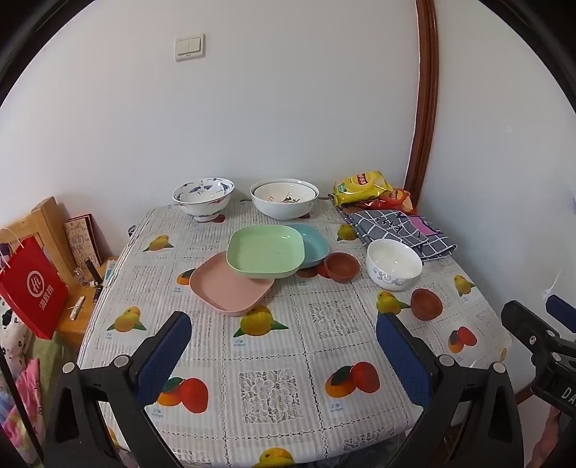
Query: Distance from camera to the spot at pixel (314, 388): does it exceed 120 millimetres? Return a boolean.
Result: True
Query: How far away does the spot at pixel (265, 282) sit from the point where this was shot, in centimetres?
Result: Approximately 40.5 centimetres.
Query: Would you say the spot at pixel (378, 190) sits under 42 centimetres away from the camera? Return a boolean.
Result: False
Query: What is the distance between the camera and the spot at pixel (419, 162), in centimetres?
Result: Approximately 70.1 centimetres.
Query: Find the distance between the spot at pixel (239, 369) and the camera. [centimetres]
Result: Approximately 28.2 centimetres.
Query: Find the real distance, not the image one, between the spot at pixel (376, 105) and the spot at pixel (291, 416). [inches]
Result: Approximately 34.1 inches.
